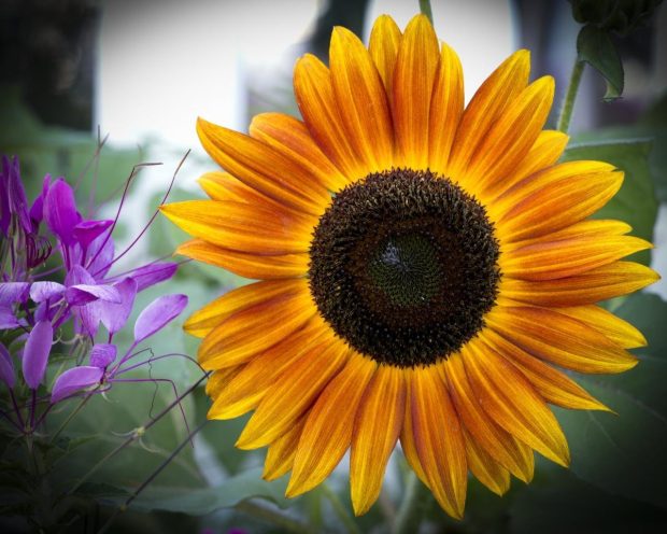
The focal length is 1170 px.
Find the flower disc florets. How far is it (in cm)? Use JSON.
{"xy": [403, 266], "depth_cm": 35.2}
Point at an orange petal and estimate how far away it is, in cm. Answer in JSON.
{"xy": [414, 92], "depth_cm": 34.1}
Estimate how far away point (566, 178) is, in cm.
33.8
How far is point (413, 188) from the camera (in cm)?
35.0
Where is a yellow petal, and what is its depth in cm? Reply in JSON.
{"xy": [582, 285], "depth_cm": 34.0}
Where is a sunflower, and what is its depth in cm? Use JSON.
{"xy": [408, 269], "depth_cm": 35.3}
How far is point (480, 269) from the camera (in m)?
0.351
